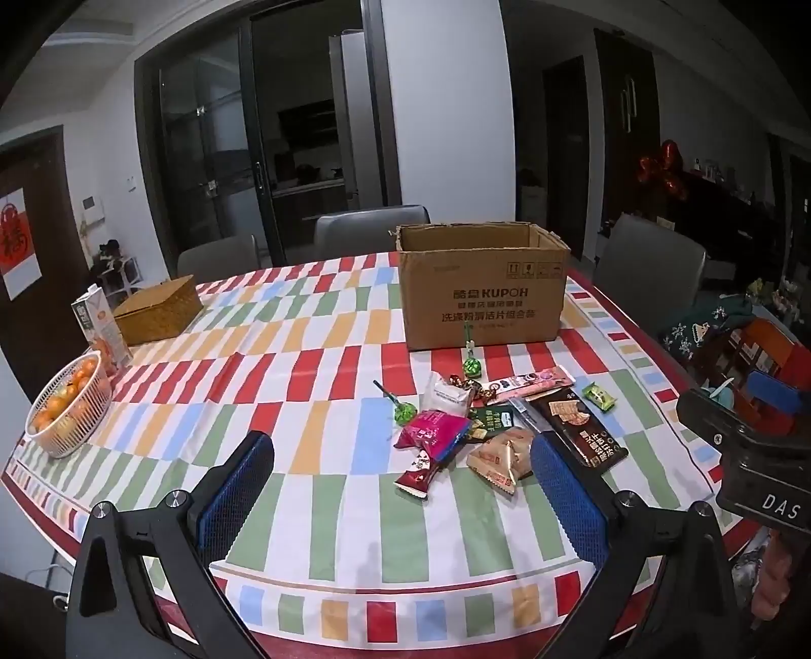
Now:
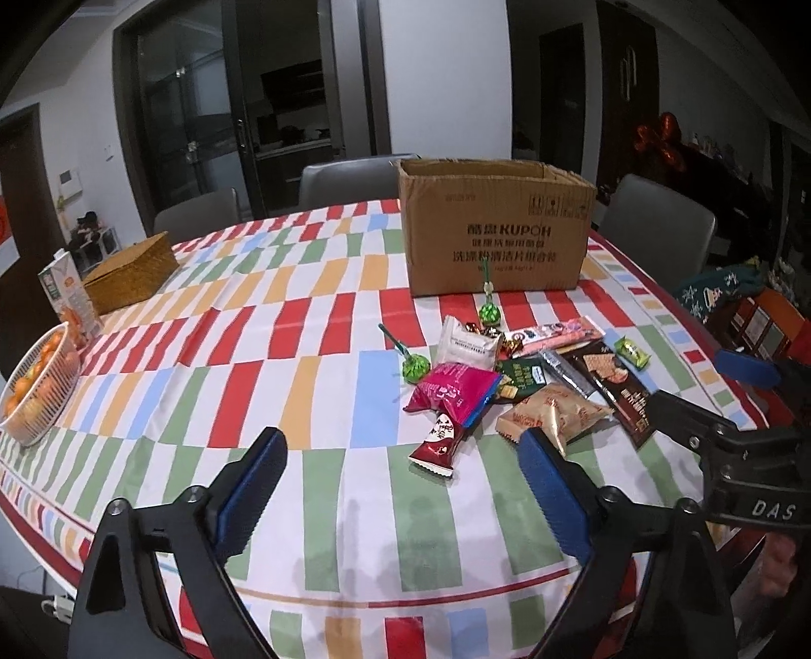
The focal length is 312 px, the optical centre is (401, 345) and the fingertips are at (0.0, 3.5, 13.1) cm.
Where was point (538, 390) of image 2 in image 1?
[501, 433]
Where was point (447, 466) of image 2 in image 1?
[423, 490]
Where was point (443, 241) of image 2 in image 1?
[433, 304]
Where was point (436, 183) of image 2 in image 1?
[425, 257]
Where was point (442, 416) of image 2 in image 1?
[422, 452]
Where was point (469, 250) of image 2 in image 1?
[455, 312]
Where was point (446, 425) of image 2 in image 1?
[424, 459]
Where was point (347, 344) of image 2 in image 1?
[352, 391]
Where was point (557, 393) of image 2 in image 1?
[515, 436]
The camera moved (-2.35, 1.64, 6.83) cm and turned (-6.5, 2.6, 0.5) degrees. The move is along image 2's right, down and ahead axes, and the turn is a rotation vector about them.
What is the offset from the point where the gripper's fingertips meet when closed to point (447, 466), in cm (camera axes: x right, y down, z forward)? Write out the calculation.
Match in image 1: (423, 490)
Lens distortion: small
Corrected for the turn = (423, 490) rotated by (6.5, -2.6, -0.5) degrees = (409, 449)
Parallax in x = 409 - 447 = -38 px
Pixels from centre = 409 - 401 = 8 px
Depth = (focal length * move right - pixels from centre * move ahead) / parallax = (312 * (-2.35) - 8 * 6.83) / (-38) = (-733.2 - 54.64) / (-38) = -787.84 / (-38) = 20.7 cm
Right of the camera: about 3.3 cm
Down from the camera: about 8.6 cm
Offset = (right, down, depth) - fingertips = (3.3, 8.6, 20.7) - (0.0, 3.5, 13.1) = (3.3, 5.1, 7.6) cm
Would the fingertips close on that exact spot? no
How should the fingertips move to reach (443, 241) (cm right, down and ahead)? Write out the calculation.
Match in image 1: (433, 304)
Lens distortion: too large to triangulate
Depth: about 32.8 cm
Right of the camera: about 4.7 cm
Down from the camera: about -11.4 cm
Offset = (right, down, depth) - fingertips = (4.7, -11.4, 32.8) - (0.0, 3.5, 13.1) = (4.7, -14.9, 19.7) cm
Would the fingertips close on that exact spot? no
